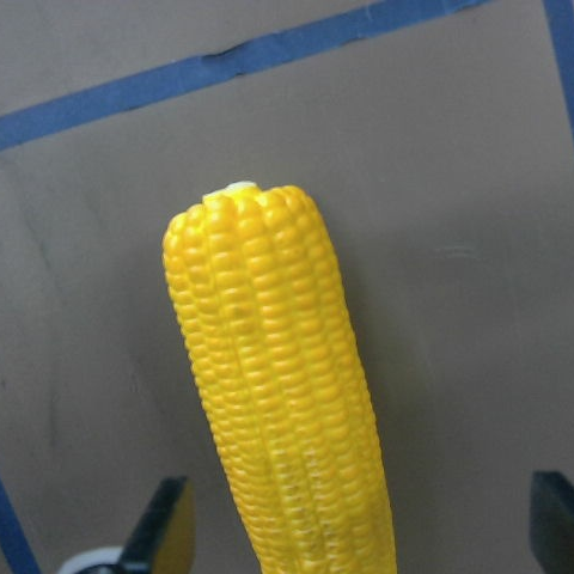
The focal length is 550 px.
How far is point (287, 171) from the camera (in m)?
0.19
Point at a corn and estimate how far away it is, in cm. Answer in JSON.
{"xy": [251, 262], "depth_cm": 14.5}
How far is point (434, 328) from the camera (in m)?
0.20
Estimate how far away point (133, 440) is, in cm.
19.8
